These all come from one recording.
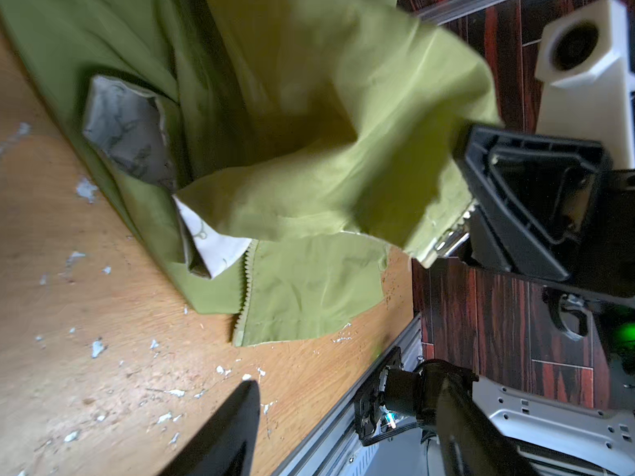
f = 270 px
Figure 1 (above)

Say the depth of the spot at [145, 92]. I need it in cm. 16 cm.
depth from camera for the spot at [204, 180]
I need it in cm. 14 cm.
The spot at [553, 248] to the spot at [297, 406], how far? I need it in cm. 27 cm.
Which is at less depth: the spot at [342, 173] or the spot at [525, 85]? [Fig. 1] The spot at [342, 173].
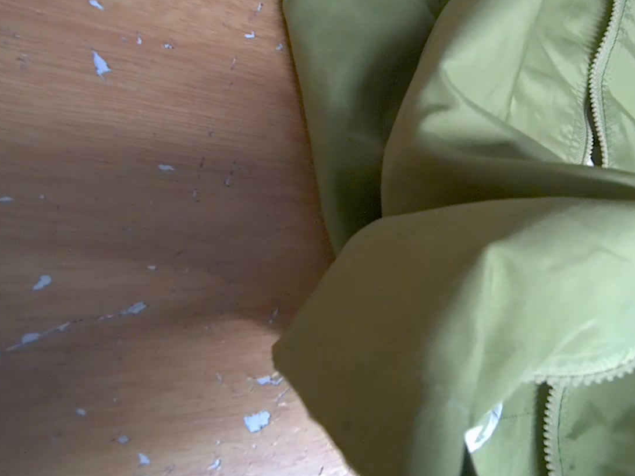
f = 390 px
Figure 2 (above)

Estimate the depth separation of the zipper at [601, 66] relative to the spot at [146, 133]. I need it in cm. 4 cm.
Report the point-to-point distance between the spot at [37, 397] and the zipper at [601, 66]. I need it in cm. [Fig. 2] 30 cm.
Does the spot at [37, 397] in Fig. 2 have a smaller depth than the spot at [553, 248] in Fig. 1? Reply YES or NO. NO.
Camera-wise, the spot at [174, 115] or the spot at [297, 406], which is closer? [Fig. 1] The spot at [174, 115].
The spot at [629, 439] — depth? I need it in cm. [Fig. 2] 20 cm.
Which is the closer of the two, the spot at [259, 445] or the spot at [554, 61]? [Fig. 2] The spot at [259, 445].
